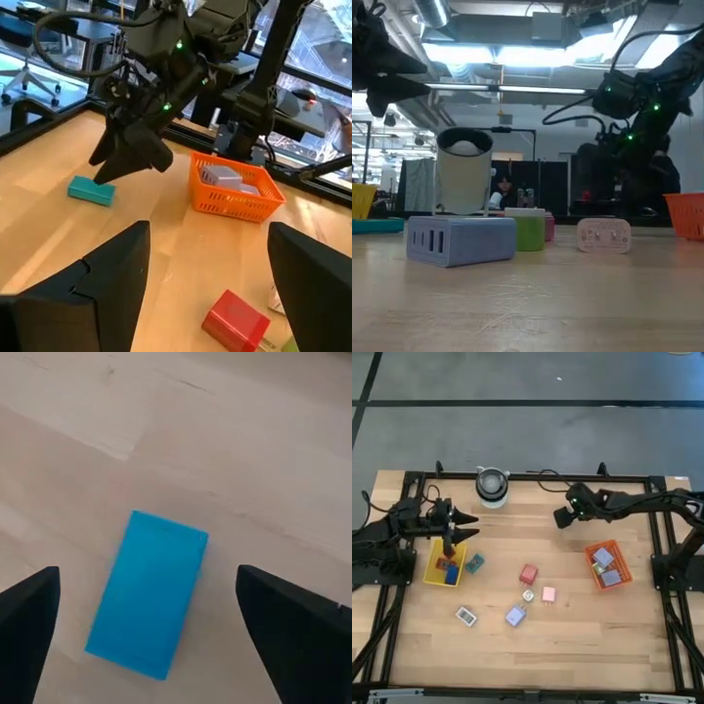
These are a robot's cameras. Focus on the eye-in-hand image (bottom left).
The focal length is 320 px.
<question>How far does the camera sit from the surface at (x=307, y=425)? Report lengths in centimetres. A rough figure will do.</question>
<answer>16 cm.</answer>
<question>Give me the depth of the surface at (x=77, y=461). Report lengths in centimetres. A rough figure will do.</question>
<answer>16 cm.</answer>
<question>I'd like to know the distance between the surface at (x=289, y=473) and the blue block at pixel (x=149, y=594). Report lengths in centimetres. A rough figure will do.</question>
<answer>9 cm.</answer>
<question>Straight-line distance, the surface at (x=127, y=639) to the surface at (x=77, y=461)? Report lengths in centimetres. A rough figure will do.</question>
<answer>9 cm.</answer>
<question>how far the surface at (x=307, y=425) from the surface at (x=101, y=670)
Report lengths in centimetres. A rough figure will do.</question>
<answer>15 cm.</answer>
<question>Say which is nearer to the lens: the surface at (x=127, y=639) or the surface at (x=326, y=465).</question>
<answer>The surface at (x=127, y=639).</answer>
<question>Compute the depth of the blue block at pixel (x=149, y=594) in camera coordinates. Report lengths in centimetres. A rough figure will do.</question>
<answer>13 cm.</answer>
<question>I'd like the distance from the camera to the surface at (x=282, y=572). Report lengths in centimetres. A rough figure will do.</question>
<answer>15 cm.</answer>
